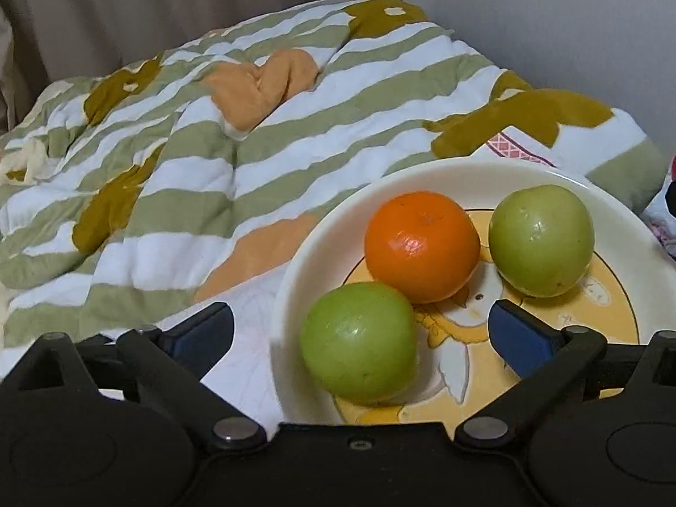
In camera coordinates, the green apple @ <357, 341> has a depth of 158 mm.
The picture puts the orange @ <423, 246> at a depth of 194 mm.
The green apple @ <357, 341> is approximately 47 mm in width.
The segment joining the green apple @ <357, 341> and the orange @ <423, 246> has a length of 57 mm.
